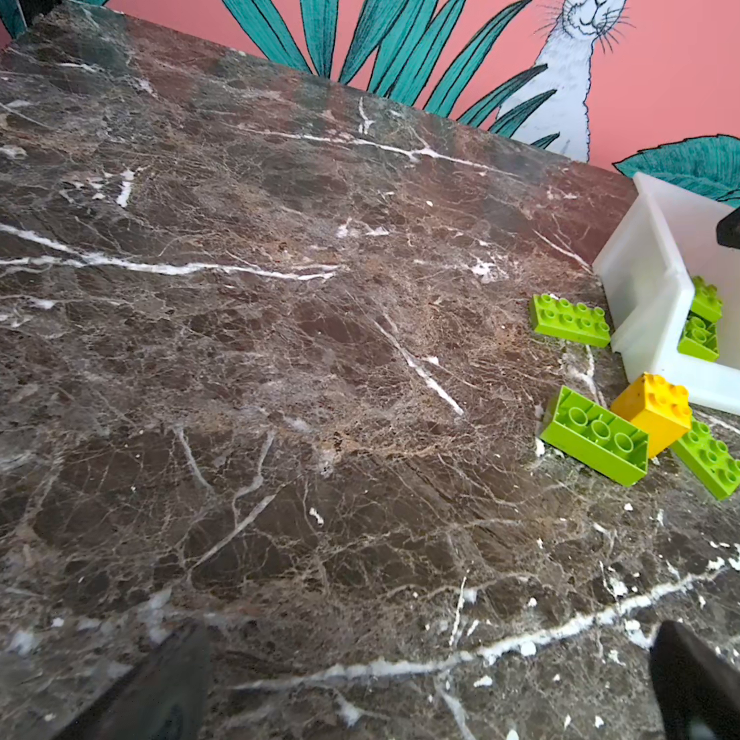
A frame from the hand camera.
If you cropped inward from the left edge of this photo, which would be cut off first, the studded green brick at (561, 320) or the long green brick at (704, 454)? the studded green brick
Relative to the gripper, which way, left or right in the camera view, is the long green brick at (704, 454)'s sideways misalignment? right
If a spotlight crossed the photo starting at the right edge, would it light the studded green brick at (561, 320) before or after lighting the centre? before
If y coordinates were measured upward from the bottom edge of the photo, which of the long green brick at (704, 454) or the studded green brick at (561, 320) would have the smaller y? the long green brick
